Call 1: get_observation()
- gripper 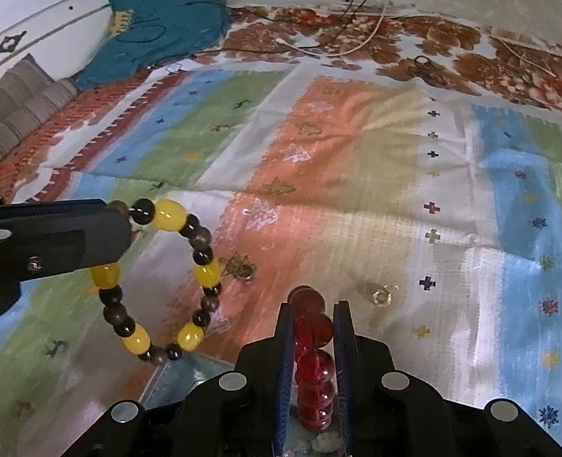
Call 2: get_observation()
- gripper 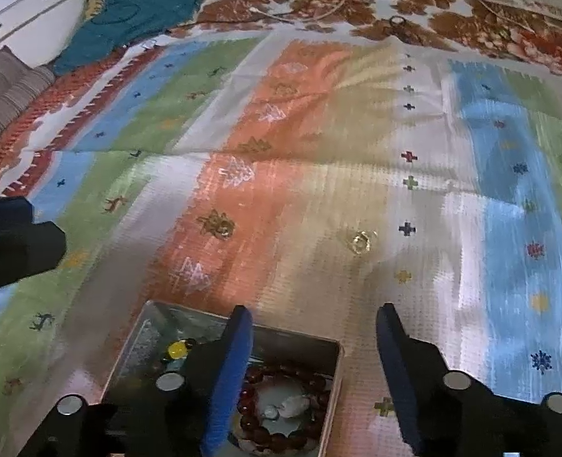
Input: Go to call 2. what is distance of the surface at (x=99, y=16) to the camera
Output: 29.7 in
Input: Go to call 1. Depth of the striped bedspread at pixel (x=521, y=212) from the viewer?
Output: 14.6 in
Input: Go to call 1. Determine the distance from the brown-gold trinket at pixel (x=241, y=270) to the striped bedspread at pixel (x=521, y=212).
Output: 13.7 in
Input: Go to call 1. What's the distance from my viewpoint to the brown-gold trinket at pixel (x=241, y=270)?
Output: 14.1 in
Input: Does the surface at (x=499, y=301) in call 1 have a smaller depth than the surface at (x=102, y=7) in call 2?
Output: Yes
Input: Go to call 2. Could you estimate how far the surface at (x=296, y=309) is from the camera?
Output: 11.5 in
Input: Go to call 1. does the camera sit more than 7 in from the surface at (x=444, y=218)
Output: Yes
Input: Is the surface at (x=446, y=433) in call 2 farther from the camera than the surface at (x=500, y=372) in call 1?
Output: No
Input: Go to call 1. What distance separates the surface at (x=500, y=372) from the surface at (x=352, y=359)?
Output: 9.9 in
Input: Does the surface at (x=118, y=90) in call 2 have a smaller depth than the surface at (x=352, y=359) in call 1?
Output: No
